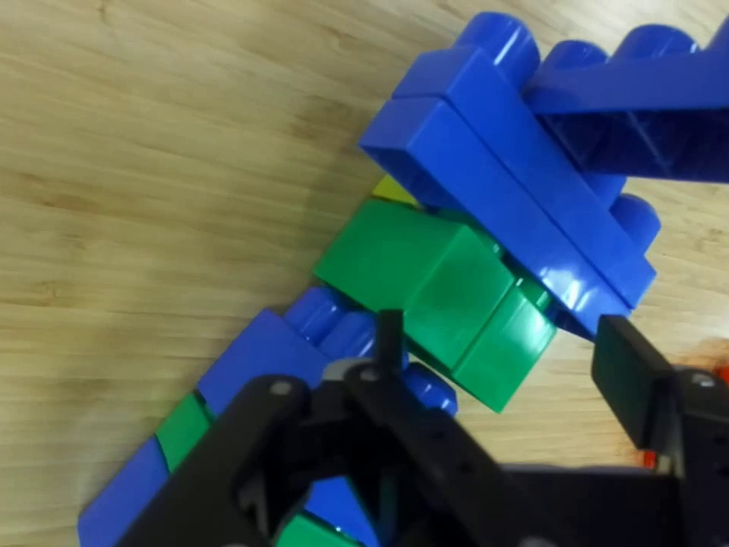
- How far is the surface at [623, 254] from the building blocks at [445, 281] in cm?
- About 7.5 centimeters.
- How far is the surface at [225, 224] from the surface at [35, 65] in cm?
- About 6.8 centimeters.
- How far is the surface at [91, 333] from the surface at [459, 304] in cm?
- About 11.5 centimeters.
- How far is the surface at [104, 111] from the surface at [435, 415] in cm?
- About 13.3 centimeters.
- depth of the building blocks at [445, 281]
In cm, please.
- About 16.6 centimeters.
